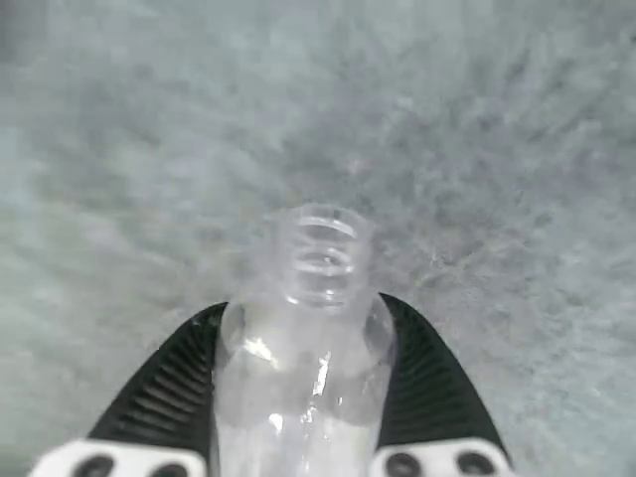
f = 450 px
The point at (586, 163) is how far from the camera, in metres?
Around 0.126 metres

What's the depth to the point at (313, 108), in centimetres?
Around 12.3 centimetres

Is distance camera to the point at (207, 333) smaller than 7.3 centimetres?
No

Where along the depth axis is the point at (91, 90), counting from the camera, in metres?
Around 0.124 metres

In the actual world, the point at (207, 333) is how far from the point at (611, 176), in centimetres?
Around 11.9 centimetres

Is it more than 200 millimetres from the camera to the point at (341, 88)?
No

